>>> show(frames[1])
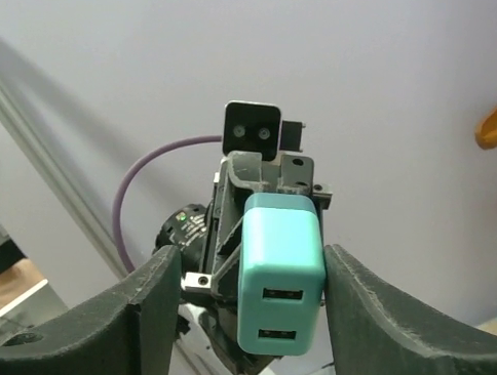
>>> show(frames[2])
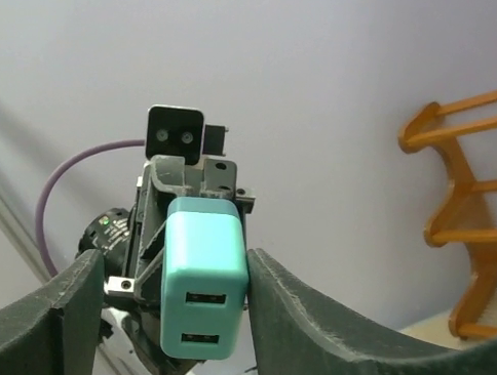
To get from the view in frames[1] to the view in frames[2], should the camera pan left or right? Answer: right
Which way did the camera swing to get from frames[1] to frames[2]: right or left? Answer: right
